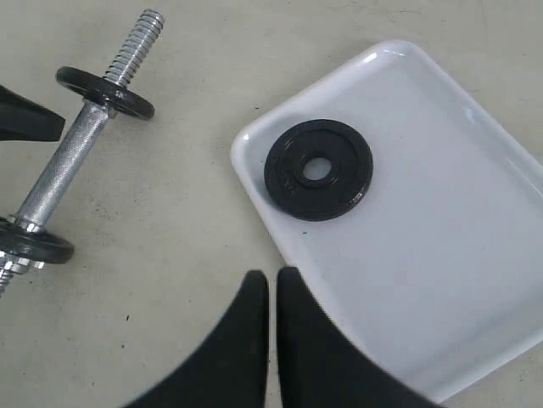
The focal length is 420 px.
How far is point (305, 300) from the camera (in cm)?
9.7
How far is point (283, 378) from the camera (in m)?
0.067
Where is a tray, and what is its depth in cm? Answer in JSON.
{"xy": [441, 255], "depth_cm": 31.0}
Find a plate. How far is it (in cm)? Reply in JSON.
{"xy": [349, 183], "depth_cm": 33.7}
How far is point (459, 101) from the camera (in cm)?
35.1
